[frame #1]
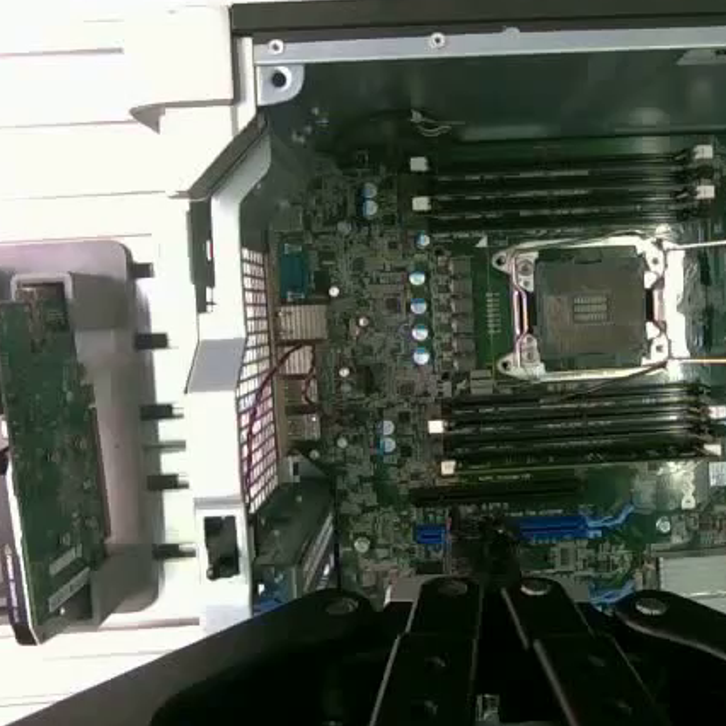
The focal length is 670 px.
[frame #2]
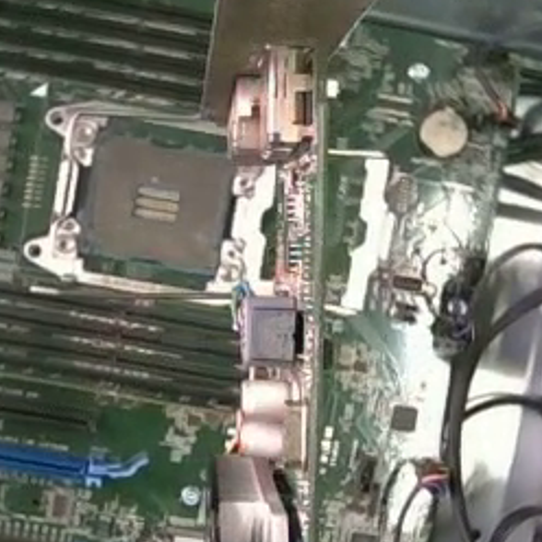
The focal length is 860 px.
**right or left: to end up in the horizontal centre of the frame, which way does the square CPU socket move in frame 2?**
Right.

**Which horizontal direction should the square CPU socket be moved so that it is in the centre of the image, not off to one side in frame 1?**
Left.

